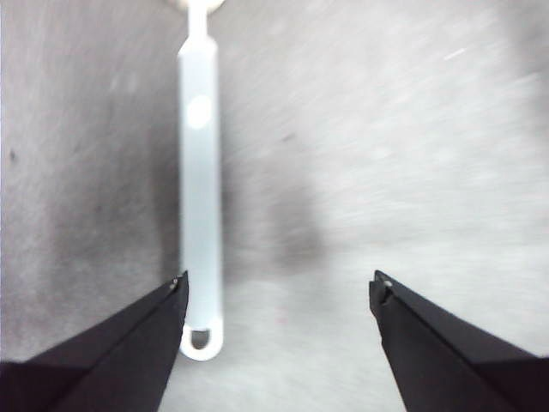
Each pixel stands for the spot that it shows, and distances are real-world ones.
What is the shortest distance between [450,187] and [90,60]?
24.5 cm

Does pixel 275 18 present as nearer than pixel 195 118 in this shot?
No

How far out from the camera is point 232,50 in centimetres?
25.3

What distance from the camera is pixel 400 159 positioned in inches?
10.70

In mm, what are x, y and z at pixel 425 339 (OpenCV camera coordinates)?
(35, 32, 95)

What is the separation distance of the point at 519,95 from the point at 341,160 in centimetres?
19.3

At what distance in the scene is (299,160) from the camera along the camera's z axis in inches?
9.65

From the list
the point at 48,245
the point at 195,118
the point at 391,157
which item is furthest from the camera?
the point at 391,157

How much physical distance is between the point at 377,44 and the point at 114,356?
28.5cm

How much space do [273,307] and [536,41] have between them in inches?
14.11

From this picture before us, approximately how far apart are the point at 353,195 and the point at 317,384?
11.4cm

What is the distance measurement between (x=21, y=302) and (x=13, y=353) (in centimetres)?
2.2

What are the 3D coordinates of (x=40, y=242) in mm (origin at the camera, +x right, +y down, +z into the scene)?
(-114, 17, 185)

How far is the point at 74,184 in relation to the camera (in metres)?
0.198

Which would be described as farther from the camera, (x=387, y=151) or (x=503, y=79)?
(x=503, y=79)

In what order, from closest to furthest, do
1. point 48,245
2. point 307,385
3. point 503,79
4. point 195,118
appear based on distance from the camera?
point 48,245, point 307,385, point 195,118, point 503,79

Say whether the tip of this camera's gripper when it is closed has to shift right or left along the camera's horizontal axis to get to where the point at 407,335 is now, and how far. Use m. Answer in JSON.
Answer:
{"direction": "right", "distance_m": 0.034}

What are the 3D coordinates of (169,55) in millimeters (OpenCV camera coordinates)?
(-67, -91, 236)

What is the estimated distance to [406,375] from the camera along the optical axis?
0.107 meters

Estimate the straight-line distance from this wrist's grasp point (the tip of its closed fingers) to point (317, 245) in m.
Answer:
0.101

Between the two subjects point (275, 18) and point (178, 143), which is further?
point (275, 18)

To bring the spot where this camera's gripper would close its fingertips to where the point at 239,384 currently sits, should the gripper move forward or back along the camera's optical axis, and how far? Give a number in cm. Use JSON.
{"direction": "forward", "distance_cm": 6.3}

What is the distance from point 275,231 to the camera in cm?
22.6

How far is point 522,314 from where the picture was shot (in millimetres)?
267

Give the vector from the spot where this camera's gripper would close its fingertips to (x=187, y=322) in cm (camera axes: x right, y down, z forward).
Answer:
(-4.7, 3.1, 6.3)

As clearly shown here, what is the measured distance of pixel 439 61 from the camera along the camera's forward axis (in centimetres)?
31.4

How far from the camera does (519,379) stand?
64 millimetres
